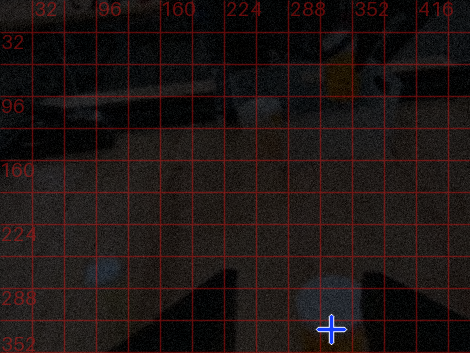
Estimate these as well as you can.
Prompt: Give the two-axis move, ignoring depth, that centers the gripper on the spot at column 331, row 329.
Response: Along its own axes, the gripper should go toward the spot at column 331, row 329 by 27 mm right and 91 mm down.

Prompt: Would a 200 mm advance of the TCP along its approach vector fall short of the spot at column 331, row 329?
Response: No

